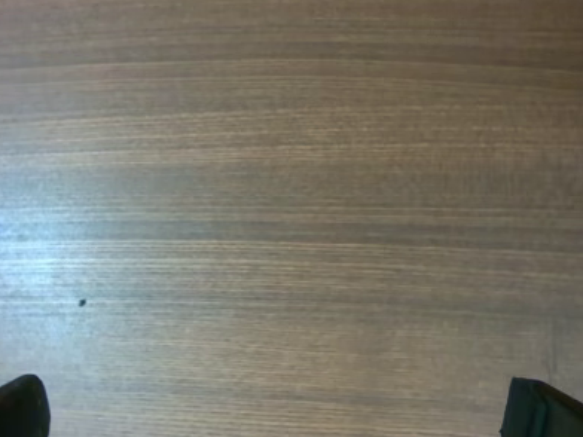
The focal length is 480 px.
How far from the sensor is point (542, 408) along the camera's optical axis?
0.09 metres

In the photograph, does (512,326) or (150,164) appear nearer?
(512,326)

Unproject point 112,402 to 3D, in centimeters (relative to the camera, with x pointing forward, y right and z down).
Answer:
(31.0, -11.7, 12.0)

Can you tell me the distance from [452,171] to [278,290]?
0.14 meters

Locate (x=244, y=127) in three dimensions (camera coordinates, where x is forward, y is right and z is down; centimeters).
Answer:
(34.0, -3.3, -6.4)

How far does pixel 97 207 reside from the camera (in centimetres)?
33.9

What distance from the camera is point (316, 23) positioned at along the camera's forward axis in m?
0.35

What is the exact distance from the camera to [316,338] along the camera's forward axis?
30.6 centimetres

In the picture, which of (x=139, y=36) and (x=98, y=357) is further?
(x=139, y=36)

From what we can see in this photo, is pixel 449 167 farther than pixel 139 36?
No

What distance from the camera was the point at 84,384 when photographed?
1.032 feet

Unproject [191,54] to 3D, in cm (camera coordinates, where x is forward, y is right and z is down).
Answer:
(35.6, -7.4, -12.1)

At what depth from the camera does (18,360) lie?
32.2cm

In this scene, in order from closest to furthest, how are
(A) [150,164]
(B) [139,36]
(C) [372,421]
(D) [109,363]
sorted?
(C) [372,421] < (D) [109,363] < (A) [150,164] < (B) [139,36]

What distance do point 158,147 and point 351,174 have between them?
0.14m

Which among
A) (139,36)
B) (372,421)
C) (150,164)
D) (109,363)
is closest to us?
(372,421)

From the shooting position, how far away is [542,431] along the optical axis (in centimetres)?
8.5

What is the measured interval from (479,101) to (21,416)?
12.62 inches

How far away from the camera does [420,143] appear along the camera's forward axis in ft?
1.07

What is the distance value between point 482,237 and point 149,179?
22.8 cm

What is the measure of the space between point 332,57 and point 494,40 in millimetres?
112

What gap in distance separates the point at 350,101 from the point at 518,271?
0.16 metres

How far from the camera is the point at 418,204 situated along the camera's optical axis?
317 mm
